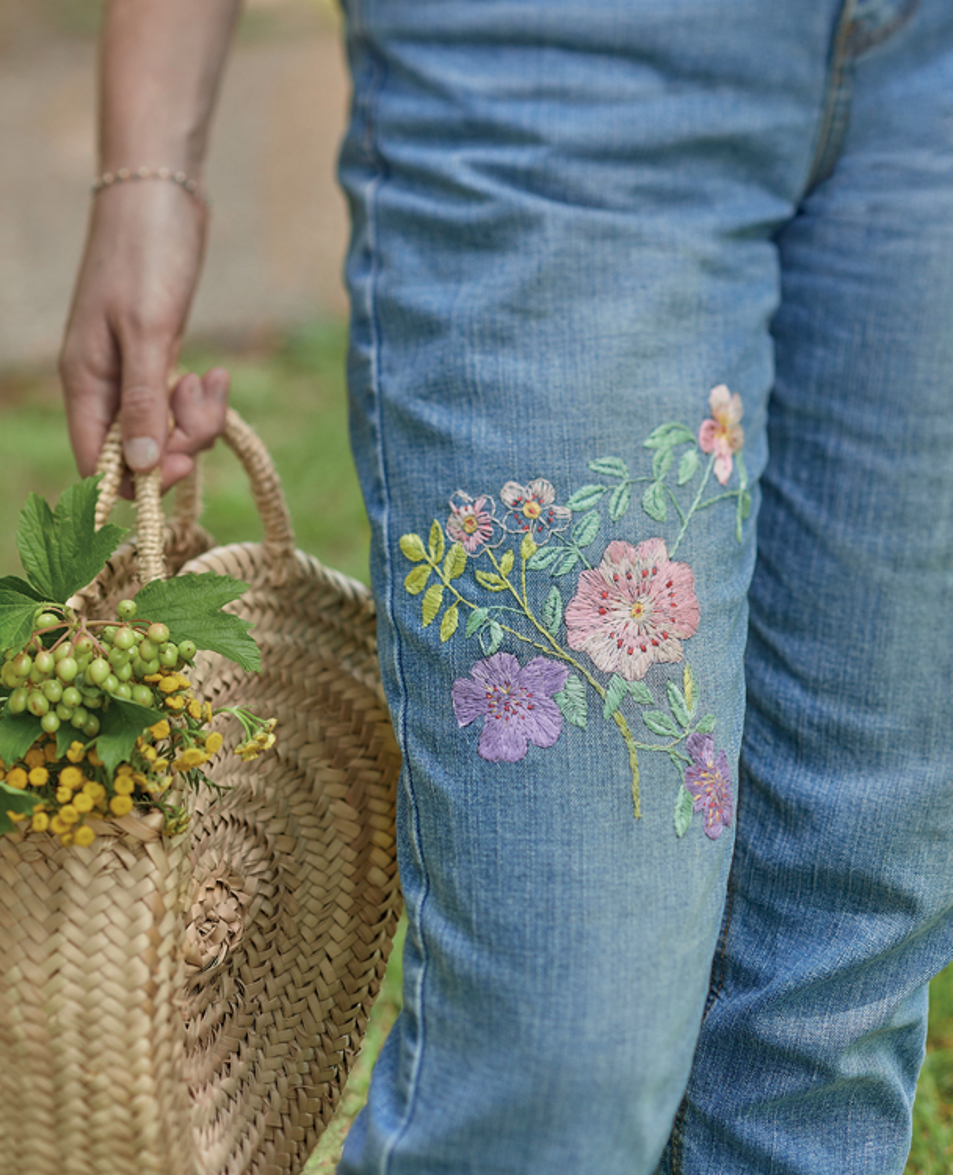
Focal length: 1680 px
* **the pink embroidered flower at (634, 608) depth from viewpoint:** 79.9 cm.
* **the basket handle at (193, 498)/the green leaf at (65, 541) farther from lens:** The basket handle.
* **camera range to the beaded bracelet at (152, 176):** 92.7 cm.
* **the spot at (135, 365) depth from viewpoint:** 89.3 cm.
